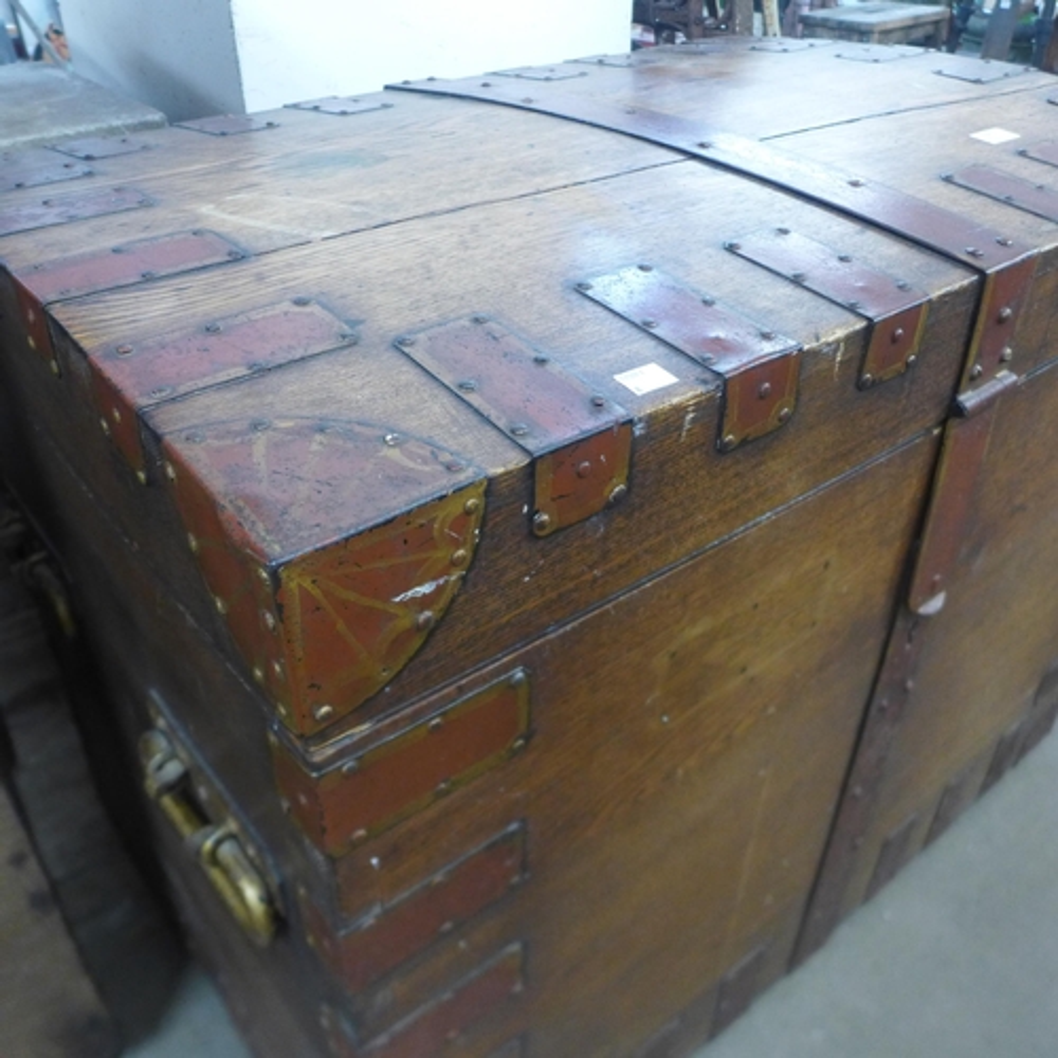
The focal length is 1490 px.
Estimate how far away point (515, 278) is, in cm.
82.4
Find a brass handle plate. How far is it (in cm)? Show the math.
Pixel: (208, 836)
Edge pixels: (142, 735), (271, 938)
Span in the image = √((271 − 142)² + (938 − 735)²) = 241 px
Physical span ≈ 14.0 cm
Distance from the camera = focal length × physical span / span in the image = 1490 × 14.0 / 241 = 86.6 cm
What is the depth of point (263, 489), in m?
0.670
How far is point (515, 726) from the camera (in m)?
0.772
